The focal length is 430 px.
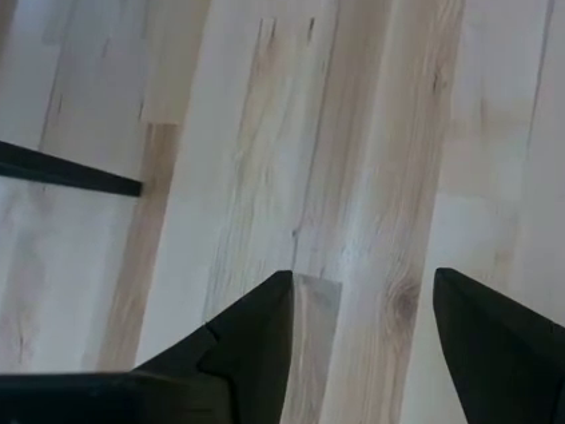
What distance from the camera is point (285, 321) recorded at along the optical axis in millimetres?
90

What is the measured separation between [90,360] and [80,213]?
4.11 inches

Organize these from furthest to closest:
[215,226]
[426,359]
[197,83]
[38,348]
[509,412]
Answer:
[38,348] → [197,83] → [215,226] → [426,359] → [509,412]

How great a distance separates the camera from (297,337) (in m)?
0.25

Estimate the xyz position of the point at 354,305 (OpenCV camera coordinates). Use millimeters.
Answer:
(41, 53, 243)

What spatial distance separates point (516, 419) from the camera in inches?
2.55

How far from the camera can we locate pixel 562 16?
220 millimetres

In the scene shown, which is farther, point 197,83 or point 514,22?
point 197,83

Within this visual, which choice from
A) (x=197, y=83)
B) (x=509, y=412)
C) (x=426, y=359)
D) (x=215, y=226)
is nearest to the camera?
(x=509, y=412)

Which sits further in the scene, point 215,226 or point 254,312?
point 215,226

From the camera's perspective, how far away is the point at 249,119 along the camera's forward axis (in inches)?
11.27

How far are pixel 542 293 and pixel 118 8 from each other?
0.35 meters

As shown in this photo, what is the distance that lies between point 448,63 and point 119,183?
8.65 inches

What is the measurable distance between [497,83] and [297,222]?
0.14m

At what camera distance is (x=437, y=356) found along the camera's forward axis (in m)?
0.22

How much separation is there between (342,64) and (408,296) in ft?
0.47

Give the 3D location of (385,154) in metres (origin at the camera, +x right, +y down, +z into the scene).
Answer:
(0.060, -0.033, 0.248)

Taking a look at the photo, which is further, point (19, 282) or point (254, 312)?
point (19, 282)

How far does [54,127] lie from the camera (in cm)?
35.3

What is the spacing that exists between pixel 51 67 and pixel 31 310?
0.625 ft

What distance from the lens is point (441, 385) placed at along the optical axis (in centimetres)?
21.9

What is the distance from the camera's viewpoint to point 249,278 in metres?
0.27

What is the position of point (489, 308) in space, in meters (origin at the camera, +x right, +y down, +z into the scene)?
(0.038, 0.018, 0.077)
